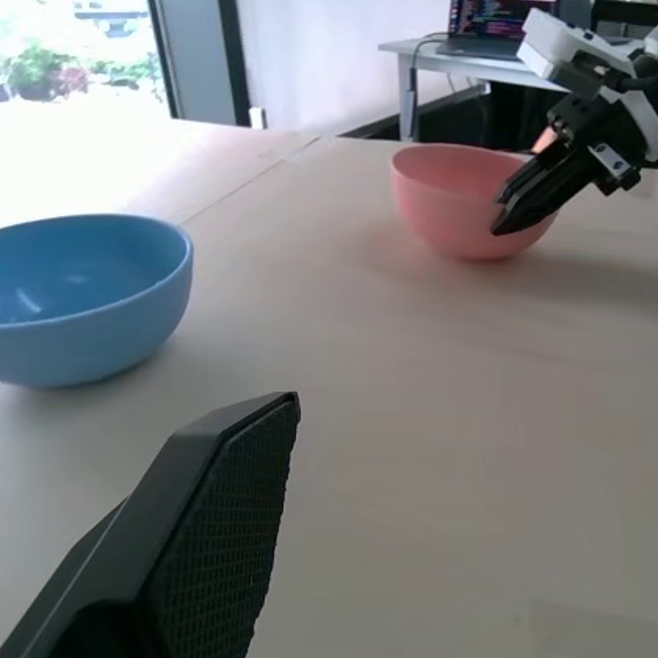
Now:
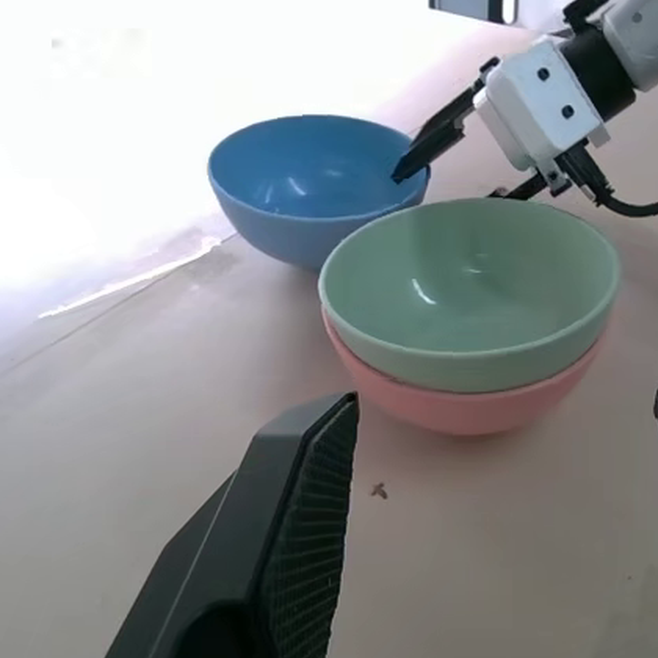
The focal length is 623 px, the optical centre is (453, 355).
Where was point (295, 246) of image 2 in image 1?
[43, 355]
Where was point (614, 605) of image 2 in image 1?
[505, 642]
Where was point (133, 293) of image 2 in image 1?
out of view
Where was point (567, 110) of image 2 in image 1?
moved
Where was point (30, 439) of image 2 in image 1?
out of view
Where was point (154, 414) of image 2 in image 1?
out of view
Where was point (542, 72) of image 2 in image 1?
moved
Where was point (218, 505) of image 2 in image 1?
on the gripper
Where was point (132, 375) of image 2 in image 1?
out of view
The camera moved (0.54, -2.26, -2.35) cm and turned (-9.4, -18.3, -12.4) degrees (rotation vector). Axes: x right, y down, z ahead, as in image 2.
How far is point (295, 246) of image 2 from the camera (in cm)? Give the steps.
Same point in image 1: (43, 355)
Lens distortion: too large to triangulate
Depth ≈ 34.1 cm
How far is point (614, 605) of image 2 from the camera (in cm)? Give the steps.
Same point in image 1: (505, 642)
Lens distortion: small
Without the rotation = (505, 642) rotated by (9.4, 18.3, 12.4) degrees = (652, 566)
Shift in y = 566 - 605 = -39 px
Pixels from centre = 566 - 355 = 211 px
Depth = (focal length * move down - pixels from centre * move ahead) / shift = (623 * (-2.26) - 211 * (-2.35)) / (-39) = (-1407.98 - (-495.85)) / (-39) = -912.13 / (-39) = 23.4 cm
